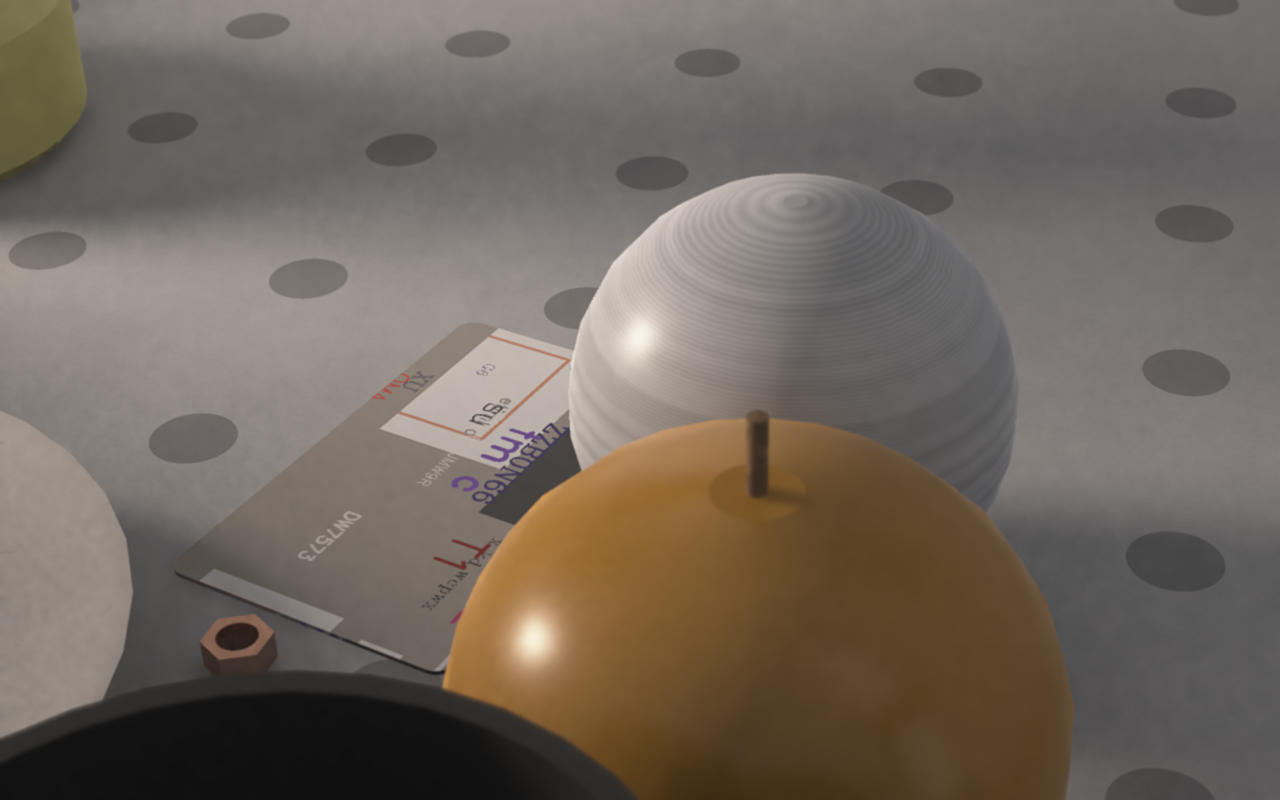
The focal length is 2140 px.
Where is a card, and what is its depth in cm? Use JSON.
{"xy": [403, 499], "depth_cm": 35.5}
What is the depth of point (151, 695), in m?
0.202
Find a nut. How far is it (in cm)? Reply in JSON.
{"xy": [239, 638], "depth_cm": 32.5}
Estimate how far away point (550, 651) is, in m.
0.232
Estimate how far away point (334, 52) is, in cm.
50.6
